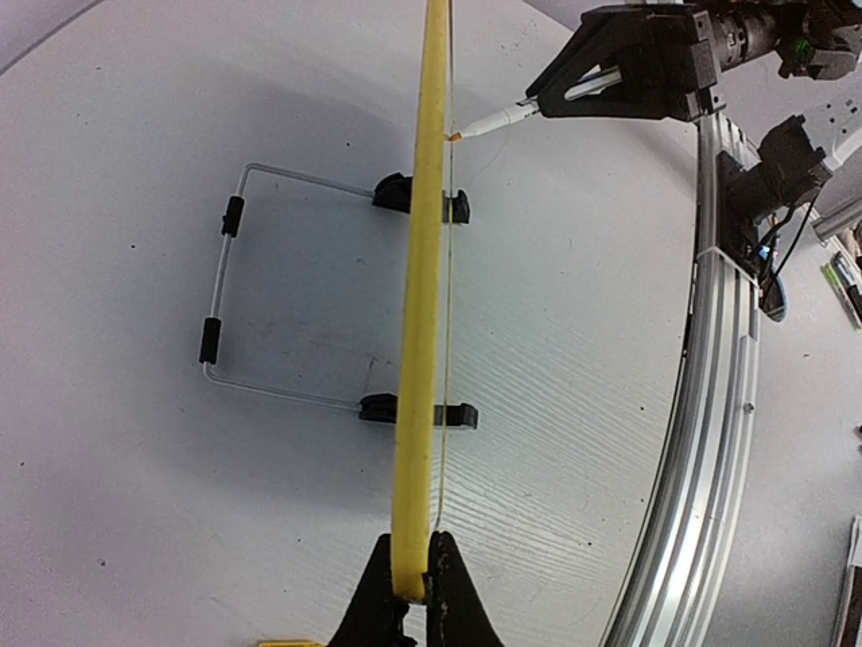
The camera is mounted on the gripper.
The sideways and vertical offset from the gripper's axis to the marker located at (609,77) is 11.1 cm right and 11.5 cm up.
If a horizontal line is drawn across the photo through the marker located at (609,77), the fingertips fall below it.
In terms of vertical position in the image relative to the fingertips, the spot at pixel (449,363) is further up.
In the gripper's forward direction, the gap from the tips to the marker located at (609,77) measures 20.7 cm.
